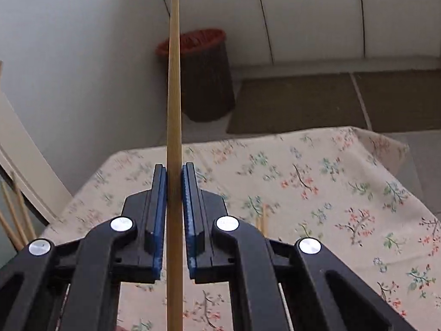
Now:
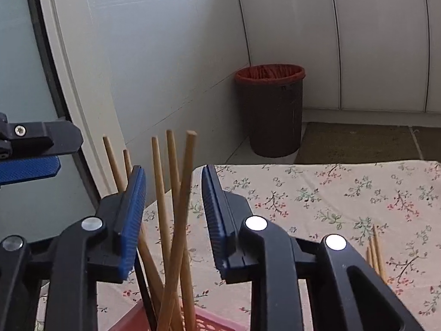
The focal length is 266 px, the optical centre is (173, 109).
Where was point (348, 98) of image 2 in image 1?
[279, 53]
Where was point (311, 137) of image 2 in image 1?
[246, 95]
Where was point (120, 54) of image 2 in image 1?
[29, 64]
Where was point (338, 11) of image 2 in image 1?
out of view
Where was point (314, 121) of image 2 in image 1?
[248, 77]
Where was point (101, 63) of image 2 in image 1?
[0, 90]
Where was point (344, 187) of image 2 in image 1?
[238, 165]
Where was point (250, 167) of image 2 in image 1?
[154, 150]
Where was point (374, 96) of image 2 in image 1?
[306, 47]
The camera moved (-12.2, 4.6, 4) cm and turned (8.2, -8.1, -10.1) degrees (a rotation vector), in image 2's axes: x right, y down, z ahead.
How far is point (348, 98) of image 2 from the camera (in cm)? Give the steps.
In image 1: (279, 53)
Lens distortion: too large to triangulate
Depth by eye ≈ 91.9 cm
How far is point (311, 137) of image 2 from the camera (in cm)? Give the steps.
In image 1: (246, 95)
Lens distortion: too large to triangulate
Depth by eye ≈ 96.5 cm
